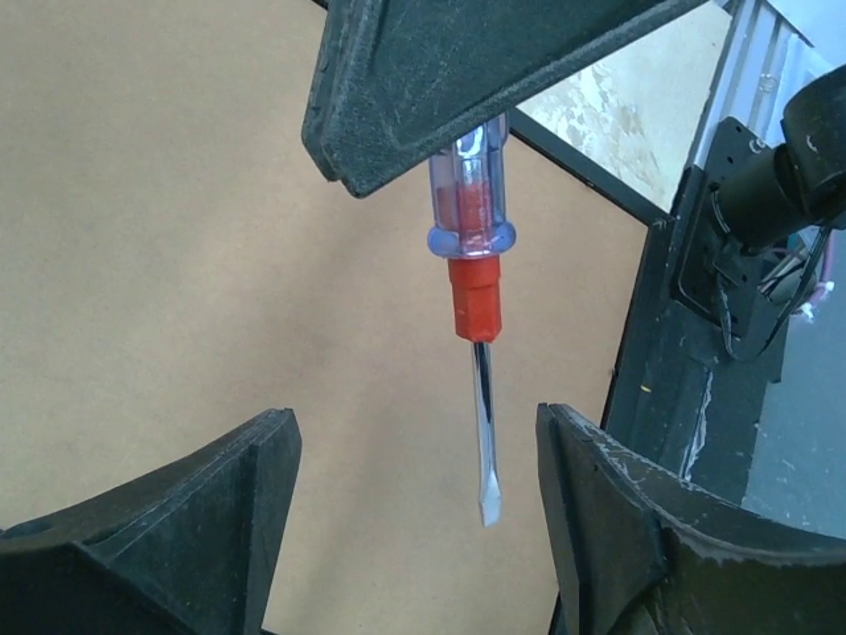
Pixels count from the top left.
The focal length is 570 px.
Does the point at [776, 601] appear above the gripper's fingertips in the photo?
No.

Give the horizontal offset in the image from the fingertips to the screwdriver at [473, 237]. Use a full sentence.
Measured left/right from the fingertips, the screwdriver at [473, 237] sits 0.013m to the right.

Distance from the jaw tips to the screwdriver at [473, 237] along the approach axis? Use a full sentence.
The screwdriver at [473, 237] lies ahead of the gripper tips, along the gripper axis, by 0.017m.

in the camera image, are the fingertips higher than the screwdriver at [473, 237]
No.

